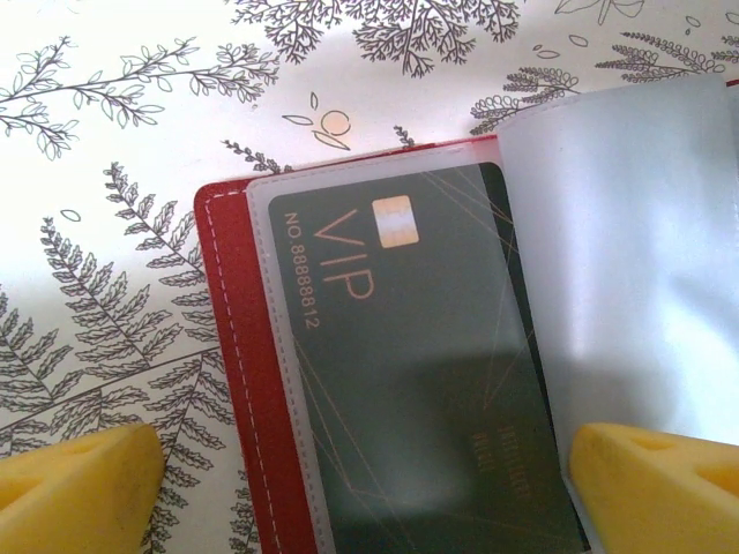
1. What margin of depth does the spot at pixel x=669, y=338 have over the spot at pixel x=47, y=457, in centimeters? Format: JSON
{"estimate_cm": 2.1}
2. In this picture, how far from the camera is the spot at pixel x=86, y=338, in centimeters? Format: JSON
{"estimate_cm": 10.1}
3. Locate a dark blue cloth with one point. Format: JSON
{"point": null}
